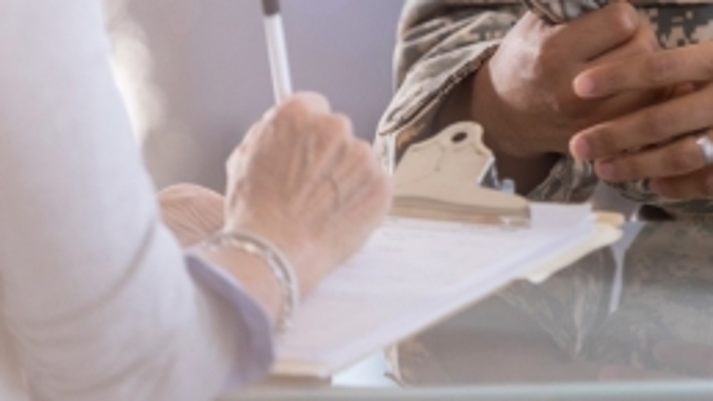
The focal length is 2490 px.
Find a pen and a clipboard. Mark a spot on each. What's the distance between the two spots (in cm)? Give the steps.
Pen: at (274, 29), depth ≈ 142.5 cm
Clipboard: at (435, 255), depth ≈ 133.9 cm
Difference in the image plane ≈ 15.8 cm
Depth difference = 142.5 − 133.9 = 8.6 cm
Distance = √(difference in the image plane² + depth difference²) = √(15.8² + 8.6²) = 18.0 cm
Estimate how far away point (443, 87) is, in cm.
166.0
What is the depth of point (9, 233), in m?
1.07
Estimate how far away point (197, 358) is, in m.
1.13
